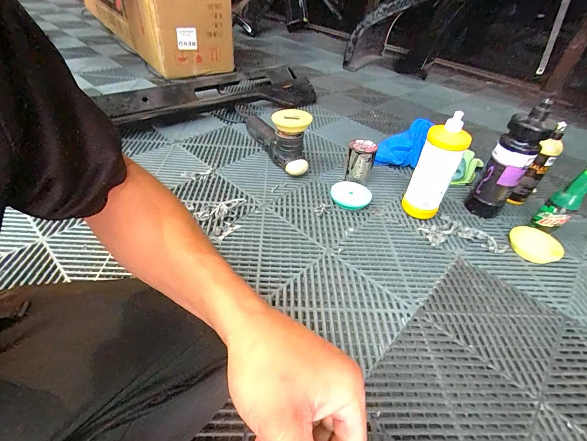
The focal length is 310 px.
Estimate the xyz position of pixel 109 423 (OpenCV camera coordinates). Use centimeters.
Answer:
(-17.6, 19.4, 29.6)

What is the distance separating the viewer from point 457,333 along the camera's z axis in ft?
1.706

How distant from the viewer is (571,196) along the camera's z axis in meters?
0.662

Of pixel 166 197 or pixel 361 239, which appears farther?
pixel 361 239

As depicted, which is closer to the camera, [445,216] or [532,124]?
[532,124]

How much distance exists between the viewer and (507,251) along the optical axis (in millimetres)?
676

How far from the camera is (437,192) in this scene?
0.683 m

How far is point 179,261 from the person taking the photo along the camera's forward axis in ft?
0.845

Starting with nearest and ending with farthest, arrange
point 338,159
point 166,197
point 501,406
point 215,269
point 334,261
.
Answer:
point 215,269 < point 166,197 < point 501,406 < point 334,261 < point 338,159

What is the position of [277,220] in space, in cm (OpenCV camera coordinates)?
(-3.6, 0.1, 69.7)

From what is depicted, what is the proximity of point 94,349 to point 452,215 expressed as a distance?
768mm

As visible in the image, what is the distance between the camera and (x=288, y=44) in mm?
1959

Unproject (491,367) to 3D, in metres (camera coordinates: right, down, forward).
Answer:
(0.306, 0.227, 0.478)

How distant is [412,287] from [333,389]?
0.435 metres

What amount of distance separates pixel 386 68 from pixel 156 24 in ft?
3.877

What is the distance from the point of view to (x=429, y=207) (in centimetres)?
71.2

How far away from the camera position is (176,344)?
34.0 centimetres

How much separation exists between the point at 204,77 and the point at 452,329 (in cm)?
131.3

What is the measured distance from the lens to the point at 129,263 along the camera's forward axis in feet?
0.968

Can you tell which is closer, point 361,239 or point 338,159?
point 361,239

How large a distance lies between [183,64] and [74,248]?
104.6 cm

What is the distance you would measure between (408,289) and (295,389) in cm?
44.7

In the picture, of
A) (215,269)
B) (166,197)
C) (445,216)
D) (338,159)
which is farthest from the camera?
(338,159)
